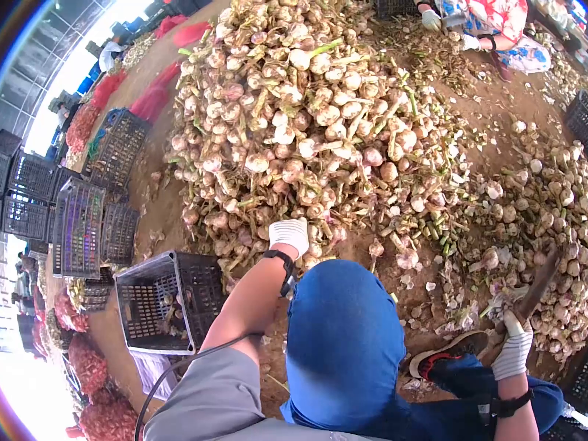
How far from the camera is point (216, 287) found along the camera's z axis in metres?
0.689

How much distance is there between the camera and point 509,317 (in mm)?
213

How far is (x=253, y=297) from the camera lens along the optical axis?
12.50 inches

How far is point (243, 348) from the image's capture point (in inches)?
9.67

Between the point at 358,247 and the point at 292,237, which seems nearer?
the point at 292,237

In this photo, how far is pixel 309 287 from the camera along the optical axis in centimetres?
24.9

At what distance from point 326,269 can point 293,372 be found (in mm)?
155

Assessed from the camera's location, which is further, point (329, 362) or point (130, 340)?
point (130, 340)

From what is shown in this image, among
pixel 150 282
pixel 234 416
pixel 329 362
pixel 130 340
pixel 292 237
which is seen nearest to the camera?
pixel 234 416

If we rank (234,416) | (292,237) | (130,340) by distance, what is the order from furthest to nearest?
(130,340), (292,237), (234,416)

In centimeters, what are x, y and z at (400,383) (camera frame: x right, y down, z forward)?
(29.8, 47.2, 46.9)

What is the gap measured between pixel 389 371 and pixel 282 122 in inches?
22.80

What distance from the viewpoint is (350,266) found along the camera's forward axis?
10.16 inches

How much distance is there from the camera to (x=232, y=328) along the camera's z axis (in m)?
0.268

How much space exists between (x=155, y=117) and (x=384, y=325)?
1454 millimetres

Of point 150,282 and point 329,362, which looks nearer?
point 329,362

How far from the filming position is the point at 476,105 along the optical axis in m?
0.570

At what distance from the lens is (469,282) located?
0.494 m

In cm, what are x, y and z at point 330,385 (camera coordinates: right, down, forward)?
(4.0, 19.8, 21.6)

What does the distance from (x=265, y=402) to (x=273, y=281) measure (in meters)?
0.611

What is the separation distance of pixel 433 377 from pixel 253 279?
0.514 metres

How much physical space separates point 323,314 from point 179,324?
732mm

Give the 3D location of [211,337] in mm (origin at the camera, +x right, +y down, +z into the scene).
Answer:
(-113, 154, 257)
